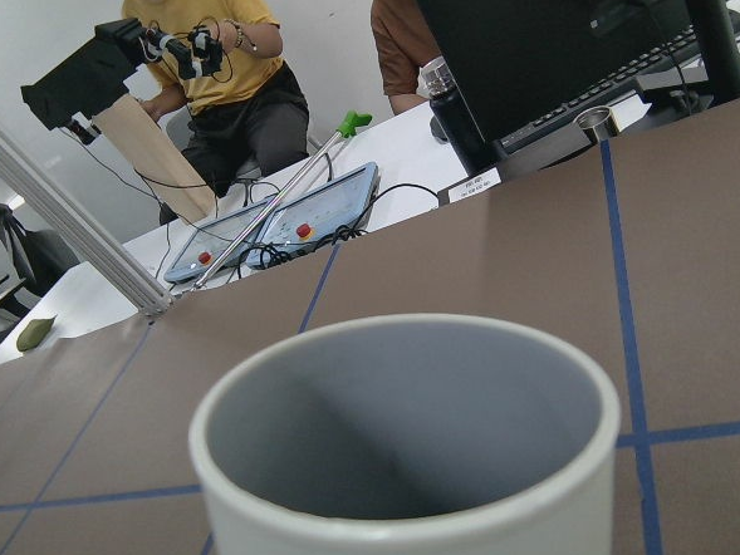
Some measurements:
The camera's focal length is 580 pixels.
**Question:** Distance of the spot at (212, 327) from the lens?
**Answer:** The camera is 917 mm from the spot at (212, 327).

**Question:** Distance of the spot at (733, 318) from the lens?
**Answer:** The camera is 438 mm from the spot at (733, 318).

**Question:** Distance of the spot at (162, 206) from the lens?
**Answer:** The camera is 1988 mm from the spot at (162, 206).

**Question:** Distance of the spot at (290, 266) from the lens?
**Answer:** The camera is 921 mm from the spot at (290, 266).

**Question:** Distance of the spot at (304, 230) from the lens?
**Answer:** The camera is 1141 mm from the spot at (304, 230).

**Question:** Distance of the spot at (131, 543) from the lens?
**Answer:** The camera is 630 mm from the spot at (131, 543).

